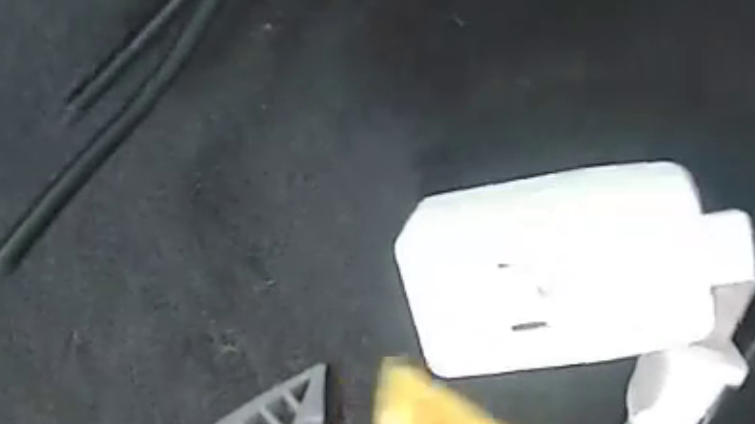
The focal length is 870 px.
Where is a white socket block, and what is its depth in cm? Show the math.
Location: (555, 270)
Edge pixels: (407, 298), (750, 236)
Span in pixels = √((750 - 407)² + (298 - 236)²) = 349 px
Actual span ≈ 5.5 cm
Distance from the camera = focal length × actual span / span in pixels = 870 × 5.5 / 349 = 13.7 cm
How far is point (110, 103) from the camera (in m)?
0.152
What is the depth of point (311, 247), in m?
0.163
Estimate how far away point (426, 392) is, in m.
0.132
